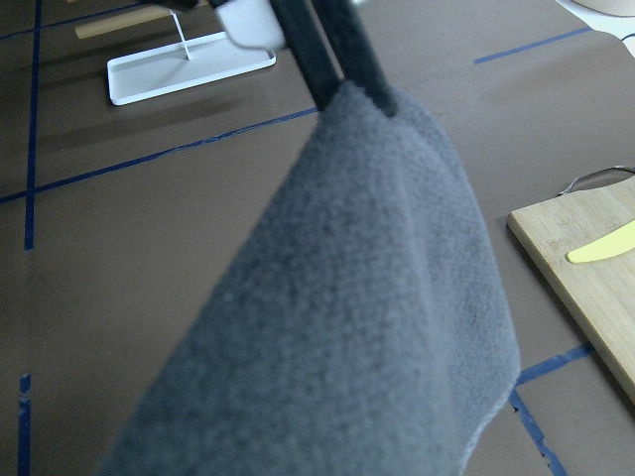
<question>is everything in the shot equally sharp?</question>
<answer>no, the part closest to the camera looks blurry and the image is a bit grainy.</answer>
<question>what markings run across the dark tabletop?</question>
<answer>blue tape lines</answer>
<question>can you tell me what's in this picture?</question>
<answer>a gripper is holding up a grey-blue piece of fabric over a dark brown surface, with a white tray-like object behind it and a wooden board with a yellow item at the right.</answer>
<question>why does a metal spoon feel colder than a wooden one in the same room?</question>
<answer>metal conducts heat away from your hand faster than wood does.</answer>
<question>Assess if pixel <458, 238> is at a larger distance from the camera than pixel <80, 188>.</question>
<answer>No.</answer>
<question>Let me know the depth of pixel <32, 30>. I need it in centimetres.</question>
<answer>79.0 centimetres.</answer>
<question>The cloth at <337, 298> or pixel <17, 404>, which one's closer?</question>
<answer>The cloth at <337, 298>.</answer>
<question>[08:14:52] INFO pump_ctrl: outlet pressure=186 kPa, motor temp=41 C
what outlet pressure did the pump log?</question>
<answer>the outlet pressure was 186 kPa.</answer>
